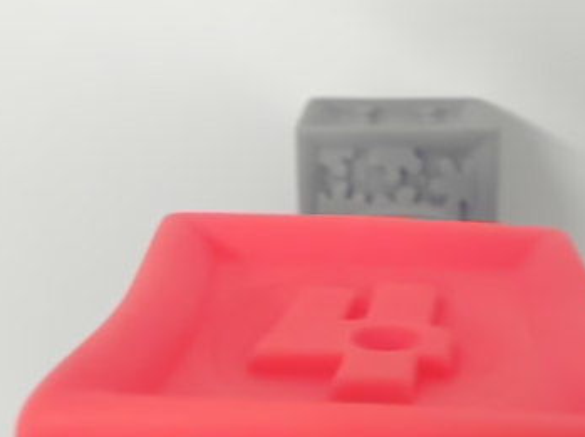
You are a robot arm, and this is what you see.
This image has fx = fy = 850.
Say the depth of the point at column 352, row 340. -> Approximately 8.3 cm
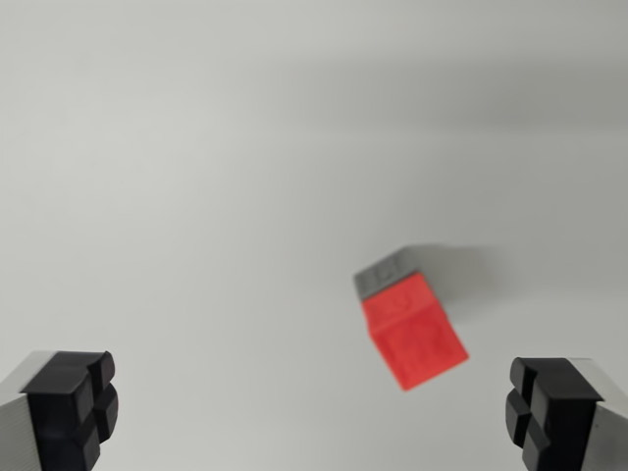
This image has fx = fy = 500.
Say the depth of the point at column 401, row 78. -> Approximately 40.7 cm
